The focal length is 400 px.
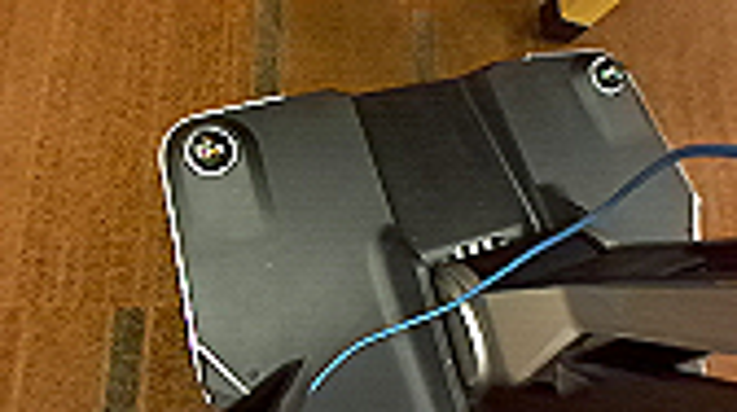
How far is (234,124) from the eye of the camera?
442mm

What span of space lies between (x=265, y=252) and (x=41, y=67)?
22.98 inches

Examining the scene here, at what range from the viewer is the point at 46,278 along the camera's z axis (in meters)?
0.616

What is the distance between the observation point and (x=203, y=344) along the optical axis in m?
0.384

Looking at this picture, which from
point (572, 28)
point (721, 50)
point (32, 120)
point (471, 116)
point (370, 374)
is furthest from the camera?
point (721, 50)

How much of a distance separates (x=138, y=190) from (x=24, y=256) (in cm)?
18.7

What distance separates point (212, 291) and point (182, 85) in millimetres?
470

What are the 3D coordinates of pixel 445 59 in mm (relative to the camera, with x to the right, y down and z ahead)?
(163, -313, 845)

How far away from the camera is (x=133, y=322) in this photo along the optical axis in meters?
0.628

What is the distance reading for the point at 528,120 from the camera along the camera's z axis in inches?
20.45

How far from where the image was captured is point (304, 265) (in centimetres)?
41.4

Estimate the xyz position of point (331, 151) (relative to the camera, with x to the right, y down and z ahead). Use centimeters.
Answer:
(-4.2, -6.3, 45.4)

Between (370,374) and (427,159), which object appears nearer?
(370,374)

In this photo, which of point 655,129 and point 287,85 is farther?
point 287,85

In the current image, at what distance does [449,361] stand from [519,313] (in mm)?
115

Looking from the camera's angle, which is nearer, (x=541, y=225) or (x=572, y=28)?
(x=541, y=225)

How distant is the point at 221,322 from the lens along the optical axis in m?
0.392

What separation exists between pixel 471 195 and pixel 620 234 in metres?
0.186

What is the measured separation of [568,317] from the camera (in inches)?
10.25

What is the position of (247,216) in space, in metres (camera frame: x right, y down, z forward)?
(-0.127, 0.011, 0.421)

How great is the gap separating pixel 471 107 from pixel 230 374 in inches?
17.21

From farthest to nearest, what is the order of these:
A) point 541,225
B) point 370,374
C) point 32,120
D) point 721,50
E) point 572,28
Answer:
point 721,50
point 572,28
point 32,120
point 541,225
point 370,374

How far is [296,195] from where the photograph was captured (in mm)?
434
